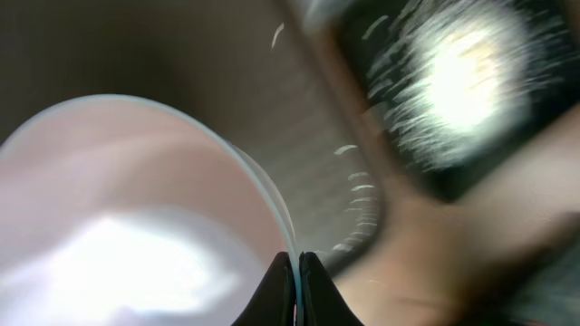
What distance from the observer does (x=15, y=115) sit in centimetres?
18.8

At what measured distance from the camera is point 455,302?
0.271 m

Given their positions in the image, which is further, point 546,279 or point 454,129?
point 546,279

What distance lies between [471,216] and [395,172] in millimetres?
94

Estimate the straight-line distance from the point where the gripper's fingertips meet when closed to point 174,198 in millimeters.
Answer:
87

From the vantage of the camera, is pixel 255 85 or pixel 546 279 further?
pixel 546 279

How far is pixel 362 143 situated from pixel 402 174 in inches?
1.87

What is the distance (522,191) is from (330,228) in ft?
0.694

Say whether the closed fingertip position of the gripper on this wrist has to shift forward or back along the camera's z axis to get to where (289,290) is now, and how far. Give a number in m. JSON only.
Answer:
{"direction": "back", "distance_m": 0.022}

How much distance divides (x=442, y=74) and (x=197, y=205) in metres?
0.246

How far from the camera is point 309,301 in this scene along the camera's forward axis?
63 mm

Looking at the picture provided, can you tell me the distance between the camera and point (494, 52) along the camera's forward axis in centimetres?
28.8

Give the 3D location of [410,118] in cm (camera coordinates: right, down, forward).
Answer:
(10.5, -4.0, 26.2)

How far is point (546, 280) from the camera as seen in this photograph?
299mm

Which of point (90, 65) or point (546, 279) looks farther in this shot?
point (546, 279)

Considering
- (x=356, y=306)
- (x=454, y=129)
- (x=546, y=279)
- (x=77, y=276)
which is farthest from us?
(x=546, y=279)

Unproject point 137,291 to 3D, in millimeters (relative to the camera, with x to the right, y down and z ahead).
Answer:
(-82, 68, 154)

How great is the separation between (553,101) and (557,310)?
0.681 ft

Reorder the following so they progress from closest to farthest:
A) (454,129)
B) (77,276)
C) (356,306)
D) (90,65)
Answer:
(77,276), (90,65), (356,306), (454,129)

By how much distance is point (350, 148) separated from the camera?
24.7 centimetres

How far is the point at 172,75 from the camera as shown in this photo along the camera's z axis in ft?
0.698

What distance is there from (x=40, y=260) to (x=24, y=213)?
25 millimetres

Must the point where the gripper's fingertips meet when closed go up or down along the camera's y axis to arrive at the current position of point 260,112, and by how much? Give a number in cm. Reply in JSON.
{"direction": "up", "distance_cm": 7.3}

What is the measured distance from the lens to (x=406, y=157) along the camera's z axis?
260mm

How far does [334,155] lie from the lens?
244 millimetres

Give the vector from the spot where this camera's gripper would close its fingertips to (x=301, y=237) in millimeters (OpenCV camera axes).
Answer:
(8, 26, 140)

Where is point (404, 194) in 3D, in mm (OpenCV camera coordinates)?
(99, 27, 260)
